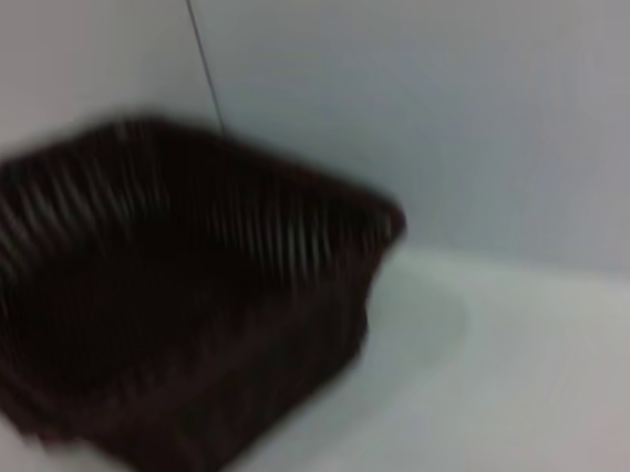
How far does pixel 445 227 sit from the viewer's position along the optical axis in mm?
442

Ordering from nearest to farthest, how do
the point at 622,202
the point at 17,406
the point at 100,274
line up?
the point at 17,406 → the point at 622,202 → the point at 100,274

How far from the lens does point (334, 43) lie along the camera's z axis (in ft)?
1.32

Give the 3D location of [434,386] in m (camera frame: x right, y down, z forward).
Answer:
(0.064, 0.081, 0.358)

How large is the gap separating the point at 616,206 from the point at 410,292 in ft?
0.43

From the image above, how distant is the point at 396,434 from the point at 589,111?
0.19 m

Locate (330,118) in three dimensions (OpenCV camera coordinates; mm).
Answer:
(10, -76, 436)

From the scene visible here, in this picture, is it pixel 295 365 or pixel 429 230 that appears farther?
pixel 429 230

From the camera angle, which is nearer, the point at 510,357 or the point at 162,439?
the point at 162,439

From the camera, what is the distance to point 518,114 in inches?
14.55

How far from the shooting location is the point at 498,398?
0.34 meters

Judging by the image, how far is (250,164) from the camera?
1.385 ft

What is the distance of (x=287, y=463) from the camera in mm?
330

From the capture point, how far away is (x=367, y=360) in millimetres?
383

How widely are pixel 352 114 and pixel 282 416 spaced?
0.632 ft

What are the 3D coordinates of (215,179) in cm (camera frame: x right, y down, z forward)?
(-6.8, -3.9, 46.0)

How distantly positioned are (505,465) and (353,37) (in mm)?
248

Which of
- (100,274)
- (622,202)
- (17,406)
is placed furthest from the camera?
(100,274)

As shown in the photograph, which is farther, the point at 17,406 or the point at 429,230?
the point at 429,230

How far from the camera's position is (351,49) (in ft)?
1.31

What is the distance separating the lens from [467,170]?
408 millimetres

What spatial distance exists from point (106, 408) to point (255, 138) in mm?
274

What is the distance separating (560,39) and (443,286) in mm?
166
